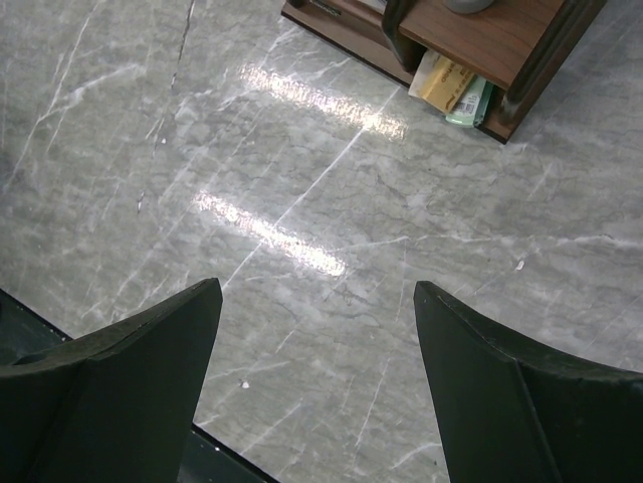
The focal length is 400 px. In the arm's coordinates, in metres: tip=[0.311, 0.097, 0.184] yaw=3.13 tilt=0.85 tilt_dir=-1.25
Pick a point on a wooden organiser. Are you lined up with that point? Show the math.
Wooden organiser: pixel (516, 42)
Where the gripper would land if lowered vertically: (401, 244)
Error right in the picture ≈ 0.073 m
Error up in the picture ≈ 0.110 m
Picture right, in the arm's axes = (cos(yaw), sin(yaw)) = (cos(3.13), sin(3.13)) = (-1.000, 0.012)
Picture up, in the arm's axes = (-sin(yaw), cos(yaw)) = (-0.012, -1.000)
Move = error right × picture right + error up × picture up = 0.073 × (-1.000, 0.012) + 0.110 × (-0.012, -1.000) = (-0.074, -0.109) m
New position = tip + move = (0.311, 0.097) + (-0.074, -0.109) = (0.237, -0.012) m
Distance to move = √((-0.074)² + (-0.109)²) = 0.132 m
Lined up (within 0.02 m)? 0.132 ≥ 0.02, so no
